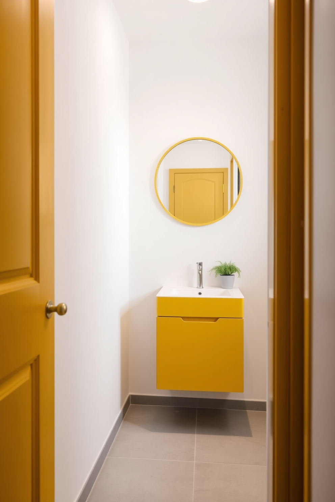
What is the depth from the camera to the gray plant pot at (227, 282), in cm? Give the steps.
Opposite edges: (219, 277), (234, 277)
Actual span across the view ≈ 10.8 cm
Apparent span = 234 − 219 = 15 px
Focal length ≈ 380 px
Distance from the camera = focal length × actual span ÷ apparent span = 380 × 10.8 ÷ 15 = 273.6 cm
